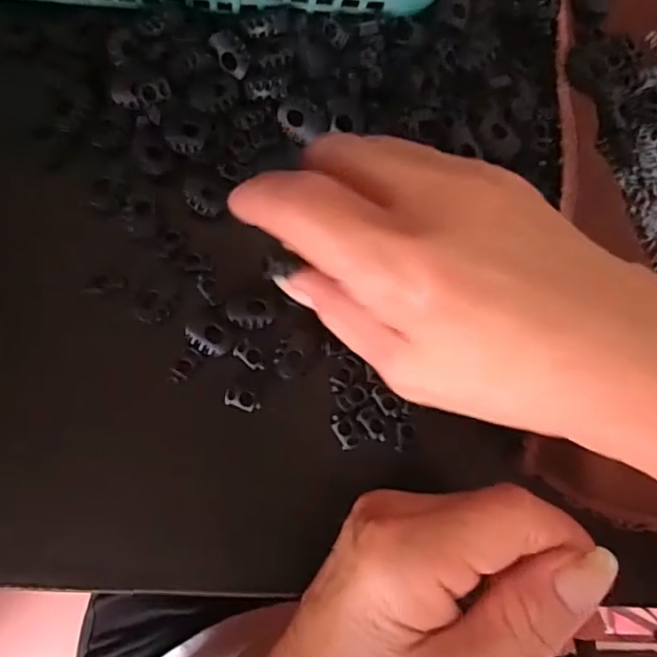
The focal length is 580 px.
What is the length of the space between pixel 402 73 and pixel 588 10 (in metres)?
0.102

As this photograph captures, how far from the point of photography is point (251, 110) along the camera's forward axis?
0.825 feet

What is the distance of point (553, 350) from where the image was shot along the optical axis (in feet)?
0.546

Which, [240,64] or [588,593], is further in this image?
[240,64]

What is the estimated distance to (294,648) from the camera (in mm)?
201

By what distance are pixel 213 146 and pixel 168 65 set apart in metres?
0.039

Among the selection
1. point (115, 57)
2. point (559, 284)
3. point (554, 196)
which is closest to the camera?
point (559, 284)

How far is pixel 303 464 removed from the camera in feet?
1.777

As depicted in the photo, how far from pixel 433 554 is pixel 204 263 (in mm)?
144

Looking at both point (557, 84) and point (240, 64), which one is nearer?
point (240, 64)

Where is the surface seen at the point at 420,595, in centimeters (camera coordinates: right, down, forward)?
(2.5, 7.8, 17.8)

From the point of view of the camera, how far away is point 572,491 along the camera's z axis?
0.265m

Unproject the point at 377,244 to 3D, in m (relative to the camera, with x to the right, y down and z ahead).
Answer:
(0.012, -0.023, 0.157)

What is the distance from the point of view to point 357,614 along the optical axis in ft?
0.601

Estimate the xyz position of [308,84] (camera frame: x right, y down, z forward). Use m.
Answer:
(-0.010, -0.107, 0.251)

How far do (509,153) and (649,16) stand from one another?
0.332 ft

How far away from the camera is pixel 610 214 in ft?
0.892

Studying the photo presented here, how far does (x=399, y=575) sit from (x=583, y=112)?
8.54 inches

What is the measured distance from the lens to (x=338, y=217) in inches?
6.36

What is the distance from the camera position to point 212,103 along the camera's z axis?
0.241m

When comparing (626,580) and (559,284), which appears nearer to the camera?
(559,284)

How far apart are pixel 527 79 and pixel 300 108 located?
0.109 m

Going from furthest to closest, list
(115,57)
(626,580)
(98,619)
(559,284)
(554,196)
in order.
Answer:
(98,619) > (626,580) > (554,196) > (115,57) > (559,284)
